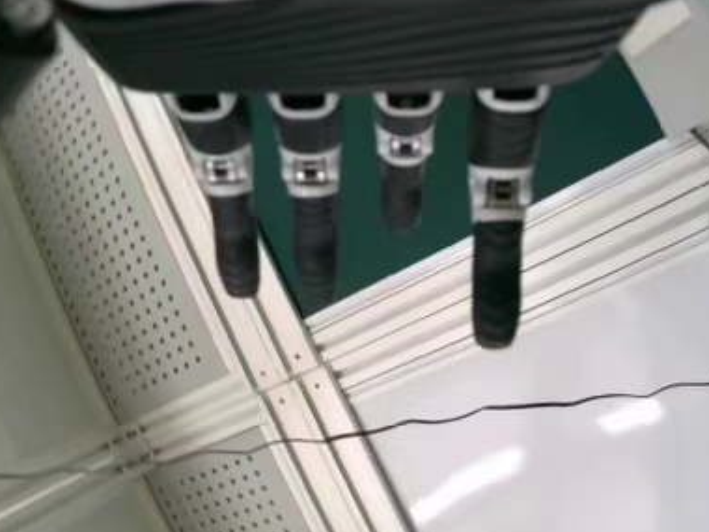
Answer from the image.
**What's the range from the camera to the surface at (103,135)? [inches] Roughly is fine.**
37 in

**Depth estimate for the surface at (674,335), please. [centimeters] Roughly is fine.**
67 cm

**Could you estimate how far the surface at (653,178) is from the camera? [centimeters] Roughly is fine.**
66 cm

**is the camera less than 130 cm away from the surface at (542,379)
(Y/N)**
Y

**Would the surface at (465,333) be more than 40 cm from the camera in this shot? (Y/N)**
Y

